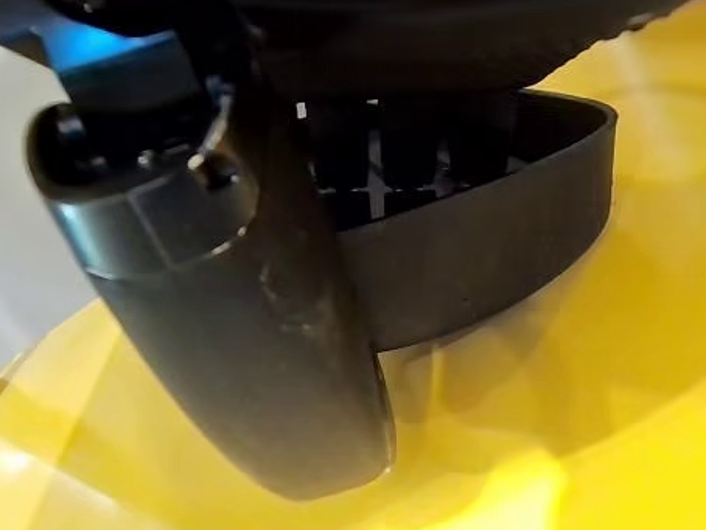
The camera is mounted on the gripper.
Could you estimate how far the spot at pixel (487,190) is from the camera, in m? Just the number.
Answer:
0.089
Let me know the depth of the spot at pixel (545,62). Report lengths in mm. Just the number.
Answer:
75
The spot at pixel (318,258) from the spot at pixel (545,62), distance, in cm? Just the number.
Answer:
4.9
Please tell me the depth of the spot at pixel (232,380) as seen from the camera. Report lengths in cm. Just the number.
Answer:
6.7
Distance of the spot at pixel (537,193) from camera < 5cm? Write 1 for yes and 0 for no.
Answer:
0
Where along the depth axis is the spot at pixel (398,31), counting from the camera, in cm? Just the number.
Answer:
6.4
